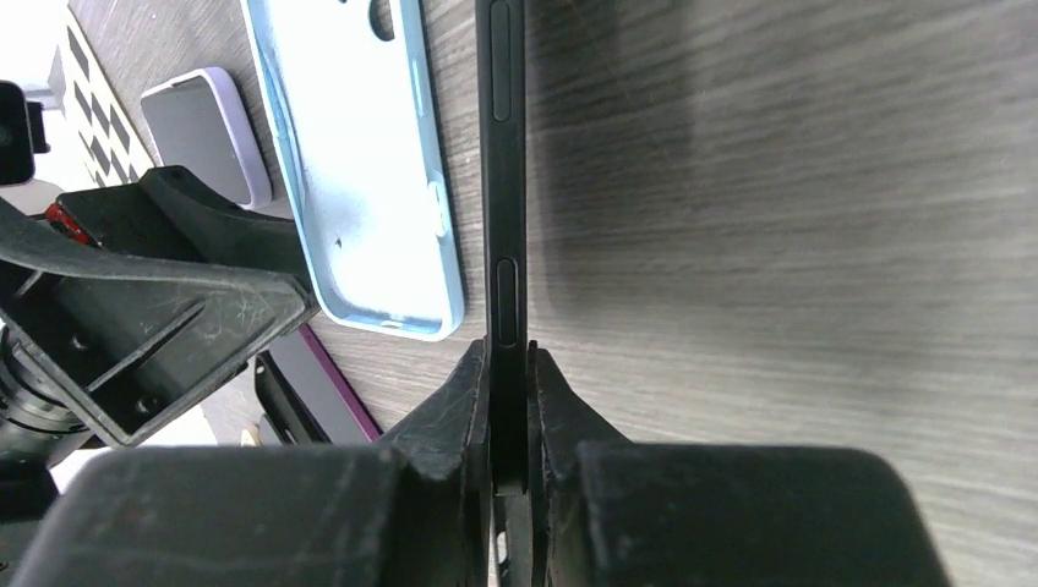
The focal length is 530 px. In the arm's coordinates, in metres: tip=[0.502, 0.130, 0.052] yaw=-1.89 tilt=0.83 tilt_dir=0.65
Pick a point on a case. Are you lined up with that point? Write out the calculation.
Case: pixel (344, 80)
Going straight down, the gripper lands at: (587, 310)
Gap right in the picture ≈ -0.106 m
Gap up in the picture ≈ 0.067 m
Picture right, in the arm's axes = (cos(yaw), sin(yaw)) = (cos(-1.89), sin(-1.89)) = (-0.314, -0.949)
Picture up, in the arm's axes = (-sin(yaw), cos(yaw)) = (0.949, -0.314)
Move = gap right * picture right + gap up * picture up = -0.106 * (-0.314, -0.949) + 0.067 * (0.949, -0.314) = (0.097, 0.080) m
Target = tip + move = (0.502, 0.130) + (0.097, 0.080) = (0.599, 0.210) m
Length of the move = sqrt(0.097^2 + 0.080^2) = 0.126 m
Lined up (within 0.02 m)? 0.126 >= 0.02, so no
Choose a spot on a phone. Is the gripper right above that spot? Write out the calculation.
Phone: pixel (192, 107)
Going straight down, the gripper lands at: (587, 310)
Gap right in the picture ≈ -0.261 m
Gap up in the picture ≈ 0.047 m
Picture right, in the arm's axes = (cos(yaw), sin(yaw)) = (cos(-1.89), sin(-1.89)) = (-0.314, -0.949)
Picture up, in the arm's axes = (-sin(yaw), cos(yaw)) = (0.949, -0.314)
Move = gap right * picture right + gap up * picture up = -0.261 * (-0.314, -0.949) + 0.047 * (0.949, -0.314) = (0.127, 0.233) m
Target = tip + move = (0.502, 0.130) + (0.127, 0.233) = (0.629, 0.363) m
Length of the move = sqrt(0.127^2 + 0.233^2) = 0.265 m
Lined up (within 0.02 m)? 0.265 >= 0.02, so no
